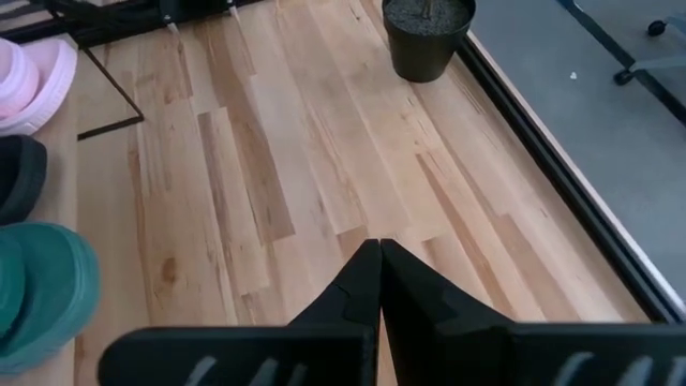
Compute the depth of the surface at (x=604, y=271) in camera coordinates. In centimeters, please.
39.0 centimeters or so.

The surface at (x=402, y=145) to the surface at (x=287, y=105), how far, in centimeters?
Best guess: 18.4 centimeters.

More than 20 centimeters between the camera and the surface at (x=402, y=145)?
yes

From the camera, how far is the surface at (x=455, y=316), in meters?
The surface at (x=455, y=316) sits about 0.062 meters away.

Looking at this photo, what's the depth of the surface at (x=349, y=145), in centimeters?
It's roughly 48.7 centimeters from the lens.

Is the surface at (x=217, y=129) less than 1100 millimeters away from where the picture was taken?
yes

